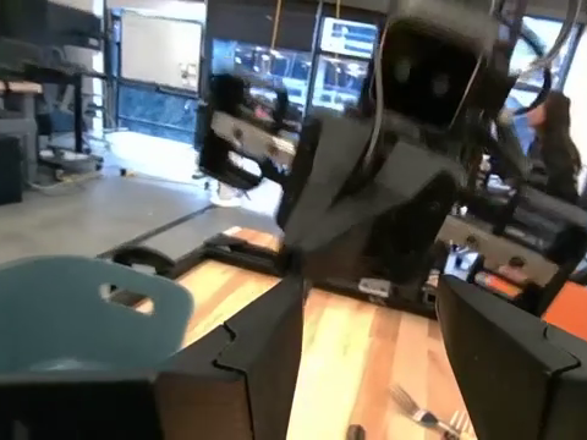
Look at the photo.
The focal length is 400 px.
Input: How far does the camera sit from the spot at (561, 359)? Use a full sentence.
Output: The distance from the camera to the spot at (561, 359) is 0.06 metres.
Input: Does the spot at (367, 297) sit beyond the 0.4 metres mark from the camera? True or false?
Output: True
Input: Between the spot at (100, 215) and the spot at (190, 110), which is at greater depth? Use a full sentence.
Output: Comparing how far the spot at (100, 215) and the spot at (190, 110) are from the camera, the farther is the spot at (190, 110).
